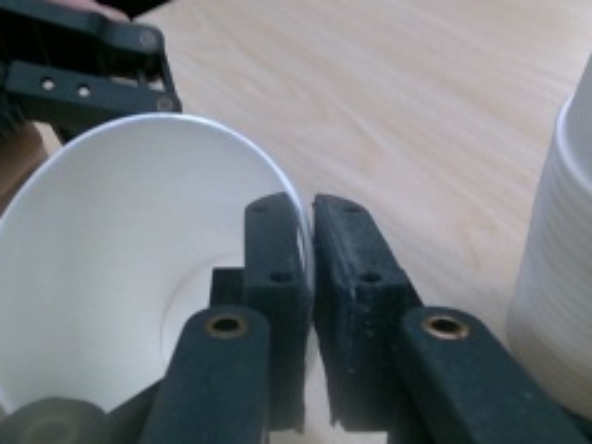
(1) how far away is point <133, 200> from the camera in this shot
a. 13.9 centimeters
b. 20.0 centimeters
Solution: a
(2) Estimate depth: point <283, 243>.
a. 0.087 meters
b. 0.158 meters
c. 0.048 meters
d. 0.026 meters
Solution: a
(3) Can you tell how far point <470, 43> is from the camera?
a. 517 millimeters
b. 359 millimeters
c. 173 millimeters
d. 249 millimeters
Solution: b
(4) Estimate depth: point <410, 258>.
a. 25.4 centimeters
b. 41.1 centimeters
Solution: a
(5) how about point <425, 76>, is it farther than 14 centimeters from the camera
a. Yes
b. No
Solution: a
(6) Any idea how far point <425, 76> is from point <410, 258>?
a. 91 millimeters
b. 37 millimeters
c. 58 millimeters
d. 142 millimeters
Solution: d
